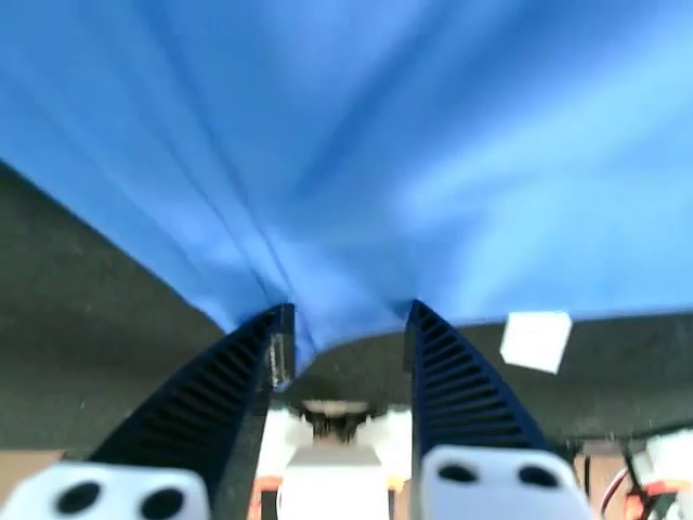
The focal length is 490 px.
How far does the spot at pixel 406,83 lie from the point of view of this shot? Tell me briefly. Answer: Approximately 111 millimetres.
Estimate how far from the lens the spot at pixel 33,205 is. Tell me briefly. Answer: Approximately 115 millimetres.
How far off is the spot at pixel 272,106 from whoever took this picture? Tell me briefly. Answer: I'd say 111 millimetres.
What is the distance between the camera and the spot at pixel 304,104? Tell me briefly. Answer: I'd estimate 111 millimetres.
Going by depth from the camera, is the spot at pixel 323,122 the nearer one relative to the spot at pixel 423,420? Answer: no
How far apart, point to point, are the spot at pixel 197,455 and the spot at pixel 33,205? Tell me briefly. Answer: 74 millimetres or so.
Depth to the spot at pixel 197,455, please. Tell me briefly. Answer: I'd estimate 84 millimetres.
